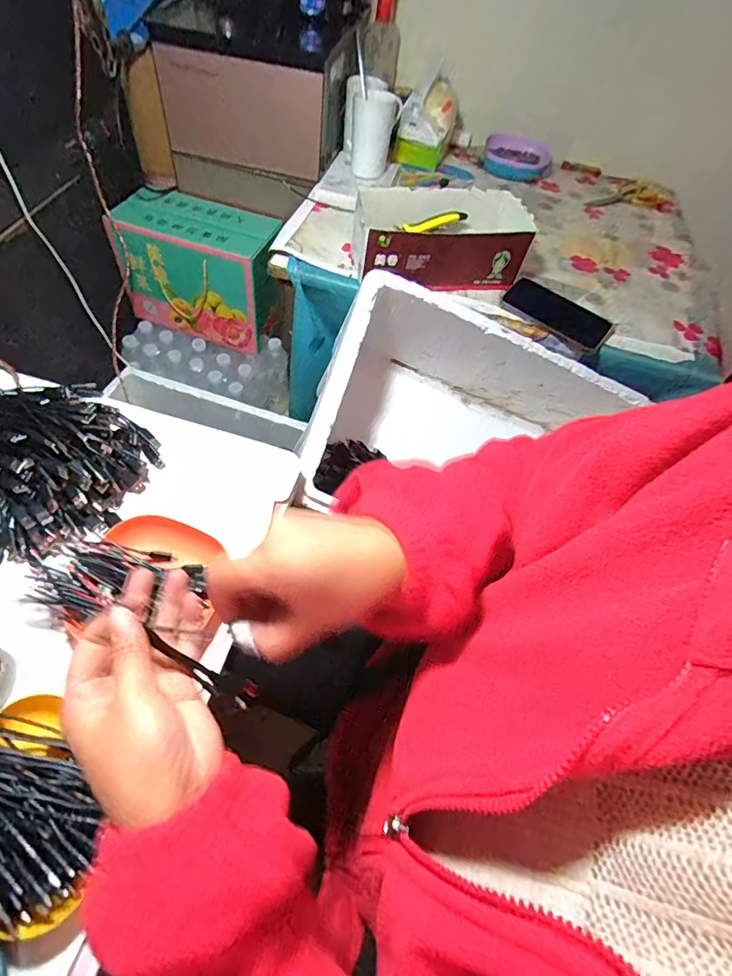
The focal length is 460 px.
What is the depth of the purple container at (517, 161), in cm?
97.9
